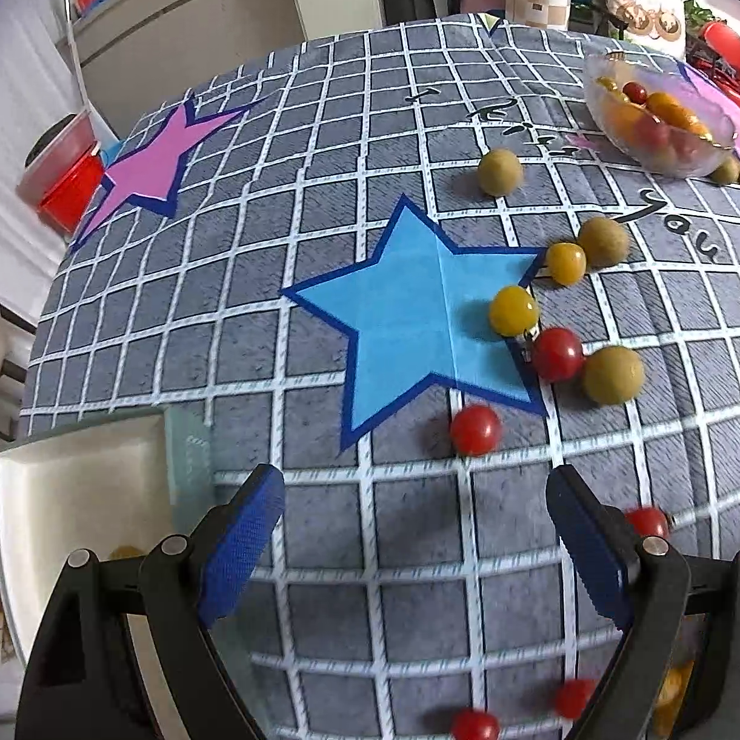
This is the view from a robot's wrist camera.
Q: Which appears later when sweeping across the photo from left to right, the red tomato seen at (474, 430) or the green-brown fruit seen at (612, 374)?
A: the green-brown fruit
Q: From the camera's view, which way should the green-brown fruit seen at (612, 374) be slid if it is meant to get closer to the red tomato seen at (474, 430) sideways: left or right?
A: left
